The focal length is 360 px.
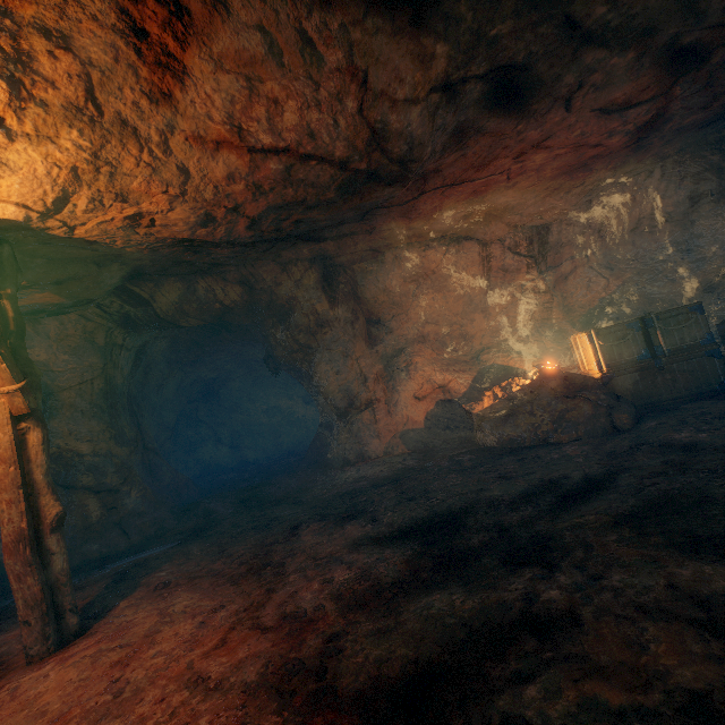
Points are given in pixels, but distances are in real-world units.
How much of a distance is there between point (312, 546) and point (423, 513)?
1533 mm

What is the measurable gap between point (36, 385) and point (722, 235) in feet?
43.2

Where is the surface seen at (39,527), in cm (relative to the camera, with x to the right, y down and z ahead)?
(-354, 181, 397)

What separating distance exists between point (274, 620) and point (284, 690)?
88cm

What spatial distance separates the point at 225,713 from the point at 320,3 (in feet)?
18.2

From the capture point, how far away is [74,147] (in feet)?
12.0

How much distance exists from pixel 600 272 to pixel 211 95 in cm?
1033

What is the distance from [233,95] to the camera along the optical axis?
372 cm

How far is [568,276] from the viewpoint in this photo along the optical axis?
10.5 m

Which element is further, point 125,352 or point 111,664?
point 125,352

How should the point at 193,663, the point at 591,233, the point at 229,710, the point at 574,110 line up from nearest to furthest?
the point at 229,710
the point at 193,663
the point at 574,110
the point at 591,233

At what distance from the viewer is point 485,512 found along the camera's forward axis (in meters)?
4.44

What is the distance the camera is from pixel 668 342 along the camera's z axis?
23.9 feet

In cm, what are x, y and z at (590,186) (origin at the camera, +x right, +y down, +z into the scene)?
(519, -401, 825)

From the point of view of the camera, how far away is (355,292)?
1005 cm

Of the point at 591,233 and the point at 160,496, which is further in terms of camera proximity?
the point at 591,233

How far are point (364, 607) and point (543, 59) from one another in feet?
20.2

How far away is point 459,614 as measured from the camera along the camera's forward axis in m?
2.67

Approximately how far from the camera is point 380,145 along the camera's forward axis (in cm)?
429

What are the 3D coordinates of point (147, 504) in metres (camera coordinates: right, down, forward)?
(-4.65, 3.08, 7.85)

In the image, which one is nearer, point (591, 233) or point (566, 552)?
point (566, 552)

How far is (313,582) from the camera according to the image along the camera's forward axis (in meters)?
3.84

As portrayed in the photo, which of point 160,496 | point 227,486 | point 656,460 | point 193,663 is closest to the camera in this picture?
point 193,663
